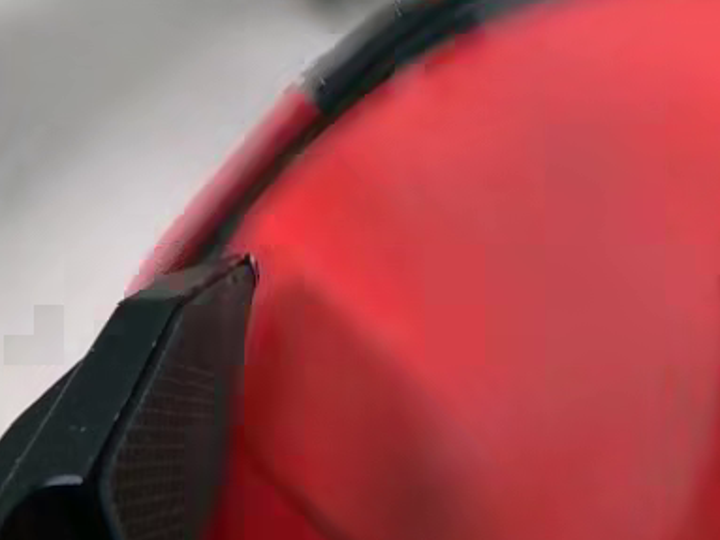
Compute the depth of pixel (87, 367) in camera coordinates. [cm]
7.1
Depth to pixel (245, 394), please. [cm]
10.4
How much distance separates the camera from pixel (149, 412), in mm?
69
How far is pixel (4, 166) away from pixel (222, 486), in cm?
12.2
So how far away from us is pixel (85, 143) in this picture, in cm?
18.1
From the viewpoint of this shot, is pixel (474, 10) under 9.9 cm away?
No
